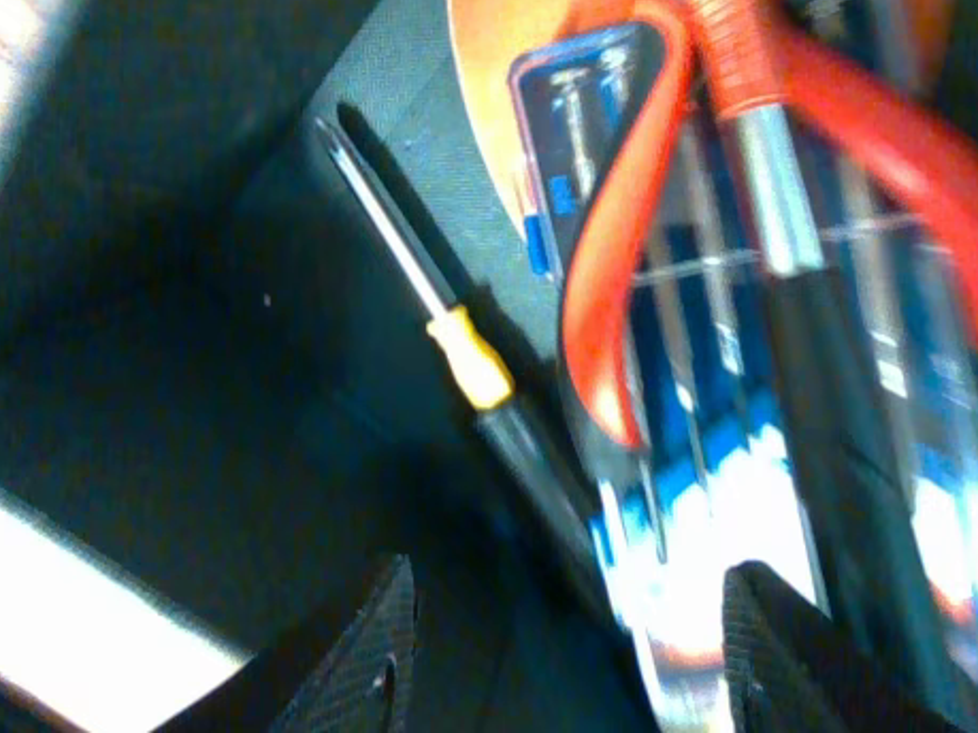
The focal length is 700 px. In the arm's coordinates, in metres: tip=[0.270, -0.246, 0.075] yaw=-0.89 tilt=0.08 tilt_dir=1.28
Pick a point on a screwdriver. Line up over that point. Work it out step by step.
Screwdriver: pixel (512, 427)
Going straight down, the gripper lands at: (586, 361)
Offset right in the picture ≈ -0.016 m
Offset up in the picture ≈ -0.012 m
Picture right, in the arm's axes = (cos(yaw), sin(yaw)) = (cos(-0.89), sin(-0.89)) = (0.629, -0.777)
Picture up, in the arm's axes = (-sin(yaw), cos(yaw)) = (0.777, 0.629)
Move = offset right × picture right + offset up × picture up = -0.016 × (0.629, -0.777) + (-0.012) × (0.777, 0.629) = (-0.019, 0.005) m
Goal = tip + move = (0.270, -0.246) + (-0.019, 0.005) = (0.251, -0.241) m
Distance to move = √((-0.019)² + 0.005²) = 0.01965 m
Lined up already (within 0.02 m)? 0.01965 < 0.02, so yes
